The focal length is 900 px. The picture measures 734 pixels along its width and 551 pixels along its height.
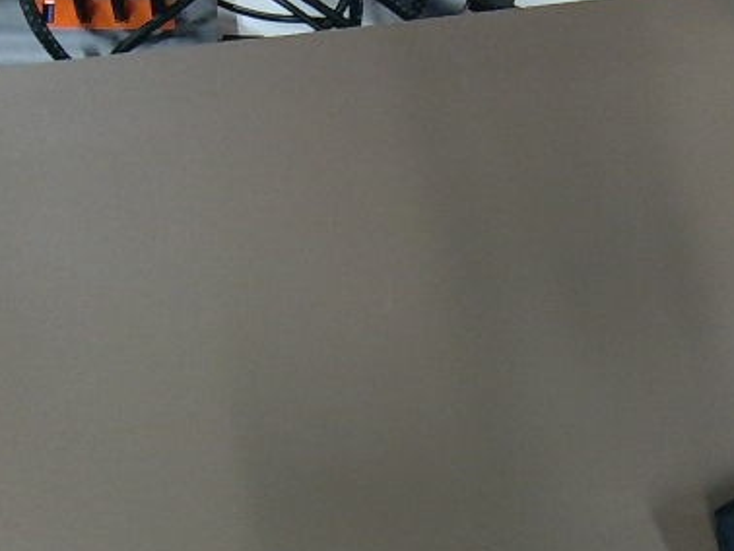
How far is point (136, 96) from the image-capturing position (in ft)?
0.915

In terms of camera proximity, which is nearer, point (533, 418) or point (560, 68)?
point (533, 418)

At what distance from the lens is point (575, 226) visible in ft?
0.929

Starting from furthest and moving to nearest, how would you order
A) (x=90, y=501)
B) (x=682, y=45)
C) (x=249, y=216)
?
(x=682, y=45) > (x=249, y=216) > (x=90, y=501)

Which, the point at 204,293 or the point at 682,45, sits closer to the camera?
the point at 204,293

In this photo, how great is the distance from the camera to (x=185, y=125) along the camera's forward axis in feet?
0.911

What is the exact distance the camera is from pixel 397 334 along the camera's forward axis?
265mm

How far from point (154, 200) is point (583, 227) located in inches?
5.18

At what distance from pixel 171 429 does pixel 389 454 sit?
6.1 centimetres

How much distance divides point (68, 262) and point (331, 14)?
5.40 inches

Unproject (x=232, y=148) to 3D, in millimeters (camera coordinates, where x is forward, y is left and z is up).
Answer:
(277, 41, 38)

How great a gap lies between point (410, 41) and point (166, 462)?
0.498ft

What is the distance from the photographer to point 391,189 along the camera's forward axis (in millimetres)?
279

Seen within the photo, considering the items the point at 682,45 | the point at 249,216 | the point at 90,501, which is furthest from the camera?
the point at 682,45

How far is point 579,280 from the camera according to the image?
0.278 m

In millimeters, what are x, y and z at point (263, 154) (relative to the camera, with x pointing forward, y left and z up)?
(277, 32, 37)

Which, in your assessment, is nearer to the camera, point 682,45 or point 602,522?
point 602,522

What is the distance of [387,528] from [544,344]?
0.072m

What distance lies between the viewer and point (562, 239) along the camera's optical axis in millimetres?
281

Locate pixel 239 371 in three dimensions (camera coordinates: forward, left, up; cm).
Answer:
(25.6, 3.6, -2.7)

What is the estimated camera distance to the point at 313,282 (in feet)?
0.875

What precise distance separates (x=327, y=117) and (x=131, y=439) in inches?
4.49

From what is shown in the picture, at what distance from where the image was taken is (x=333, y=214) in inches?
10.79
